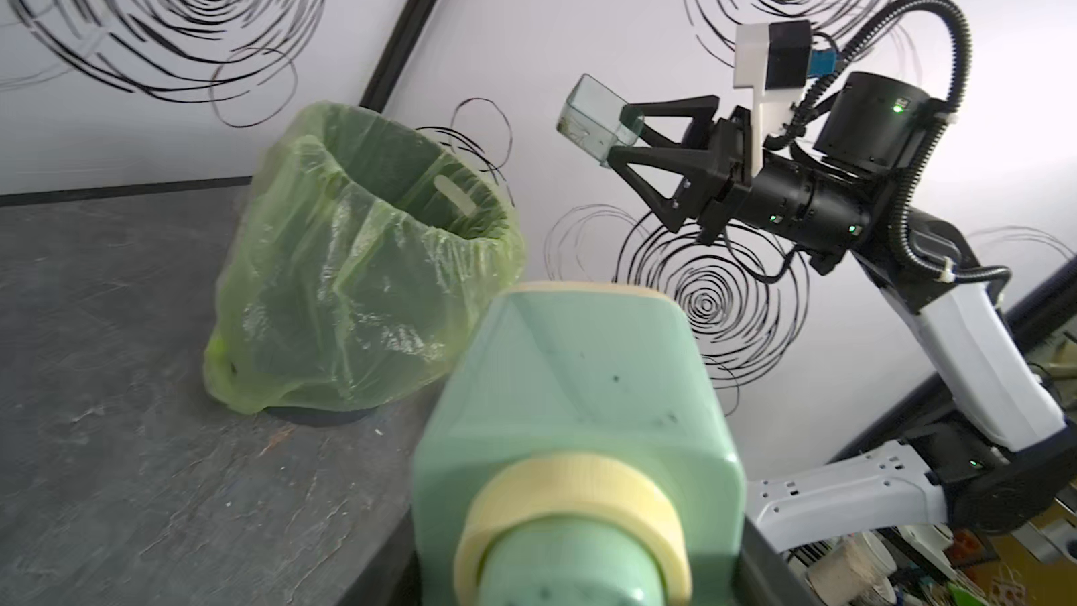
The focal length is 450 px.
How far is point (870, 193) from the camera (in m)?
0.35
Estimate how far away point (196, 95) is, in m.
0.55
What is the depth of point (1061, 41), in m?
0.58
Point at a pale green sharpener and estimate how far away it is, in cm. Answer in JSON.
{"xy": [580, 372], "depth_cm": 8.1}
